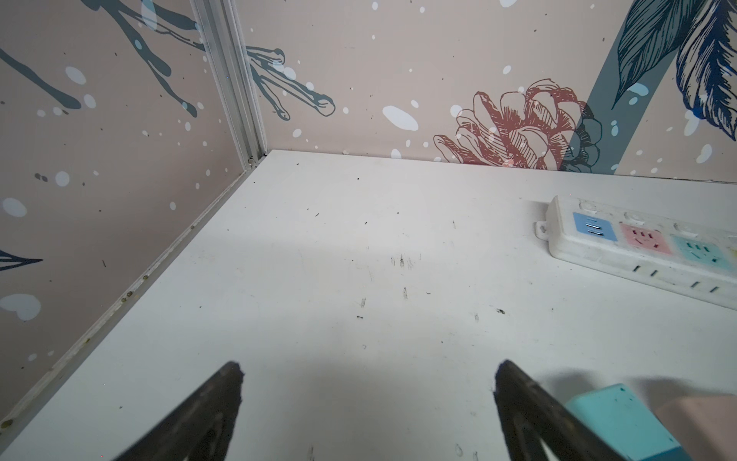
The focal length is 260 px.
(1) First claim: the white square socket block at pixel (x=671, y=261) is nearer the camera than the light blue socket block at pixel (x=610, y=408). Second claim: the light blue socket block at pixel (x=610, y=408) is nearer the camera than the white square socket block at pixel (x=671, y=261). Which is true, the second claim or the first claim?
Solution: the second claim
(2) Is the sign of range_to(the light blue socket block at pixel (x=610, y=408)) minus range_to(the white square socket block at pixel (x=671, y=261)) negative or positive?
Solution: negative
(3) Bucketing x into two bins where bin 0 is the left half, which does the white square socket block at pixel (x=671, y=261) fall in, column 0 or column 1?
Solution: column 1
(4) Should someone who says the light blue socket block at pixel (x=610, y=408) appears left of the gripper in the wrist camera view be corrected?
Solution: yes
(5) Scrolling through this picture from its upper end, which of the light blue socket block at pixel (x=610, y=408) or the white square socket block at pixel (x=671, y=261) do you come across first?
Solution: the white square socket block
